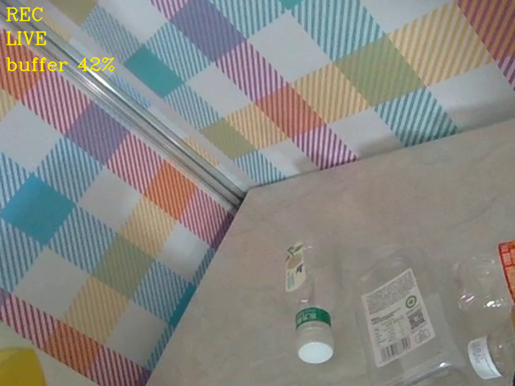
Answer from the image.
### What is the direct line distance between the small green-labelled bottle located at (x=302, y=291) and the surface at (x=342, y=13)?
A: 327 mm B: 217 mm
A

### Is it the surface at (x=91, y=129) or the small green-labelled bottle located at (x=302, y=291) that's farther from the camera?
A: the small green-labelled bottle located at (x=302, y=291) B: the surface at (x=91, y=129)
B

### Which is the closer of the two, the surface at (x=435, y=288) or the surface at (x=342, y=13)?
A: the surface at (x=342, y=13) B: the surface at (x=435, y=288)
B

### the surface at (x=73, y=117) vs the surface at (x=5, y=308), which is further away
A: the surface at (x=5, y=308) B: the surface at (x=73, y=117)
B

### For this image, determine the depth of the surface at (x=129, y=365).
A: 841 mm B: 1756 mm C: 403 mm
A

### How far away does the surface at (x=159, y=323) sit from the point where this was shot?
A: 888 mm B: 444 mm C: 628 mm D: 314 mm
A

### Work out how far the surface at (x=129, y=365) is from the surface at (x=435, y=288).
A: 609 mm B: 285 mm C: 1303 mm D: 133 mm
A

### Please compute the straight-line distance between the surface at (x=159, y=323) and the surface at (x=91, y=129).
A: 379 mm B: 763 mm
A

